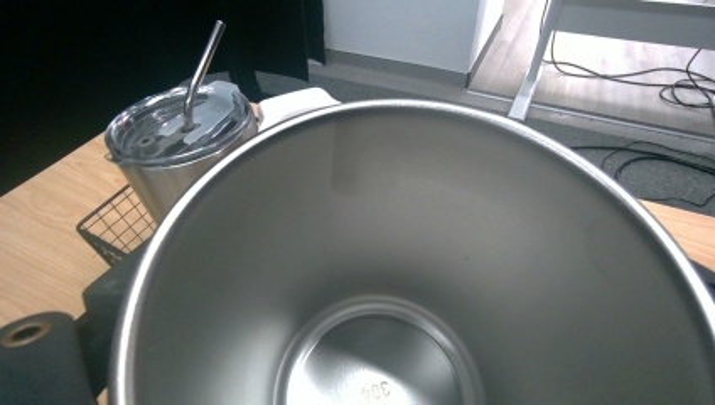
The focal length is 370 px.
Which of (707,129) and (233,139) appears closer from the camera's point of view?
(233,139)

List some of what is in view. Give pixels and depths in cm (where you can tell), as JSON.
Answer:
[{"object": "metal straw", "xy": [203, 68], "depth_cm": 22.1}, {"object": "steel bowl", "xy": [405, 270]}]

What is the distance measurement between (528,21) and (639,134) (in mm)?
1173

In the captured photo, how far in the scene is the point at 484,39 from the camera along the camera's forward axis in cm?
186.9

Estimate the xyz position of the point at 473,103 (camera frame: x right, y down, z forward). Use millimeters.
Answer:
(527, -446, 1661)

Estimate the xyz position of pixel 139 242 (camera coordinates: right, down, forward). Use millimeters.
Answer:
(-222, 41, 372)

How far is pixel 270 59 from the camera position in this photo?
57.73 inches

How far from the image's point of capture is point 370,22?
1.796 m

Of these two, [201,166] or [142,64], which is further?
[142,64]

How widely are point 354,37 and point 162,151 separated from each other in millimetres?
1873

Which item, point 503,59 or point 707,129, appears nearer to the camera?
point 707,129

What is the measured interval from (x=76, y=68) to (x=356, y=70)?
4.027 feet

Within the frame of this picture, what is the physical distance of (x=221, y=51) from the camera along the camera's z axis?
1.471 metres

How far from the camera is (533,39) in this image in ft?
6.846

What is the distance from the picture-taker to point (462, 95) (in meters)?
1.718

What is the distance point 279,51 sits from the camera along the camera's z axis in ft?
4.669

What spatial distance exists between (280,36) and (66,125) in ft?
2.491

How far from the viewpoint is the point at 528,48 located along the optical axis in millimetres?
2014
